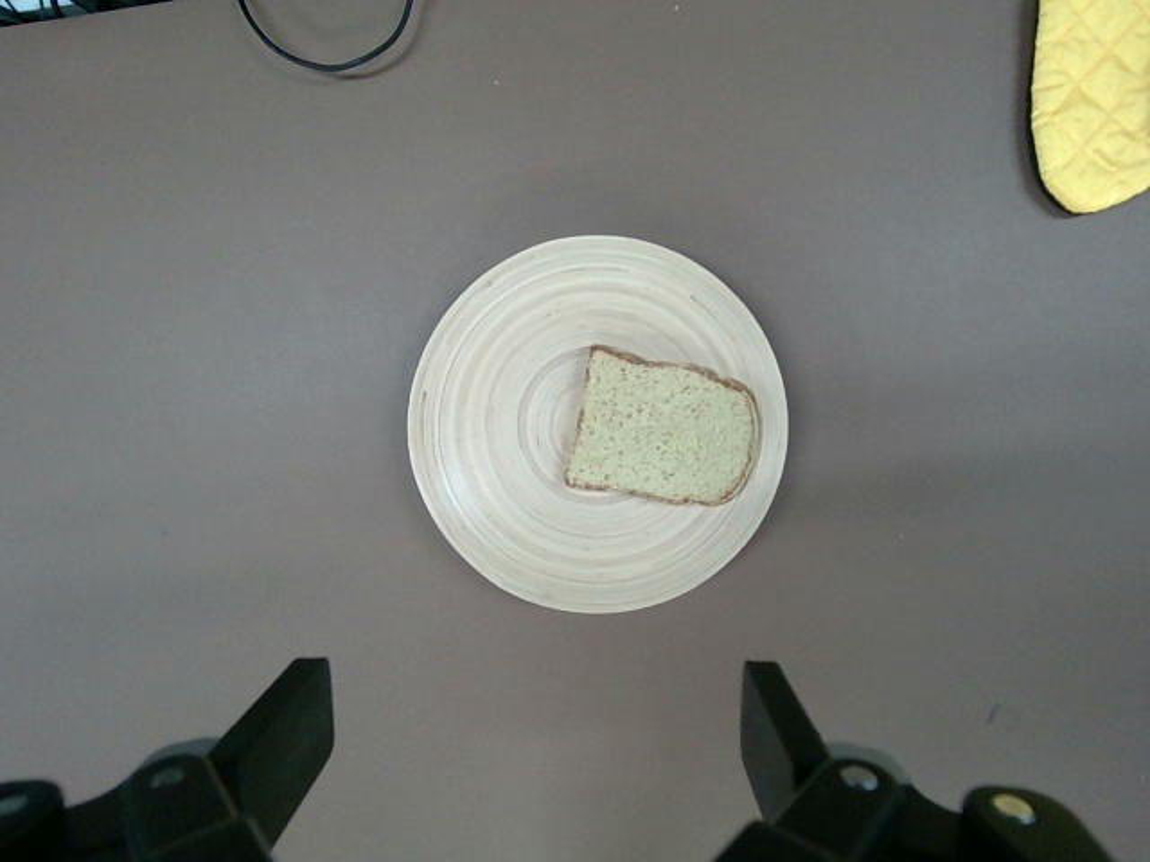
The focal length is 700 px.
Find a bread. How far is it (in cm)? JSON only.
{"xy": [665, 431], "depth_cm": 55.4}
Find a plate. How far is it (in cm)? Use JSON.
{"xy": [496, 390], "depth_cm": 57.8}
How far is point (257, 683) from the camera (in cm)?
63.5
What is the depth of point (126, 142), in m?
0.587
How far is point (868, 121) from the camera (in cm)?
55.4
